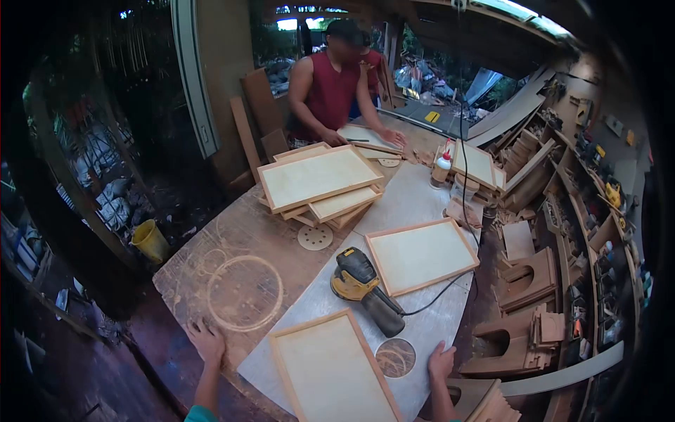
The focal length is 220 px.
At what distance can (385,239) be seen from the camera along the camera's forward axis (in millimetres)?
743

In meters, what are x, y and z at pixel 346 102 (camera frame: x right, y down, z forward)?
(0.108, -0.708, 1.155)

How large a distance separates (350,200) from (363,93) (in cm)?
80.1

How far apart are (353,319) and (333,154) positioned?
59.3 centimetres

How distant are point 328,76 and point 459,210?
0.948 meters

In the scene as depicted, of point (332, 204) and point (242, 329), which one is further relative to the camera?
point (332, 204)

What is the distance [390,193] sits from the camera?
35.80 inches

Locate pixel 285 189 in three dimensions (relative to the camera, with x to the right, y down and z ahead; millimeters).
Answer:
(-135, -102, 671)

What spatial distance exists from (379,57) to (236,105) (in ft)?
5.252

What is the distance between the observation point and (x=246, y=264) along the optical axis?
0.675 metres

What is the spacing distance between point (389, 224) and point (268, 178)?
462 mm

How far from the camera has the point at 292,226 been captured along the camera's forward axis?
2.573ft

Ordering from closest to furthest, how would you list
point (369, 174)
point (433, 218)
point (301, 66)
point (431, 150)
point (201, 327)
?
point (201, 327), point (369, 174), point (433, 218), point (301, 66), point (431, 150)

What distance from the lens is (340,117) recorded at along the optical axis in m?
1.178

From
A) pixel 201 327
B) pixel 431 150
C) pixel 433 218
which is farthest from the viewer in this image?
pixel 431 150

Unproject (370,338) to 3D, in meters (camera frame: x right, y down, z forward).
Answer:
(0.116, 0.321, 0.530)

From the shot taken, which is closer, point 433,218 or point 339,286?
point 339,286

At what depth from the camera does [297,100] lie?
1.018 m

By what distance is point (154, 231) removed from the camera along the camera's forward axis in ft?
4.556

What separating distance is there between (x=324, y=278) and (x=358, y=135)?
2.765 ft

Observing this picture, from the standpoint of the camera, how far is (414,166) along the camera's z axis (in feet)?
3.428

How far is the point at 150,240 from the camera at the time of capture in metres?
1.416

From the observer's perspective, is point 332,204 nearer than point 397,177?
Yes
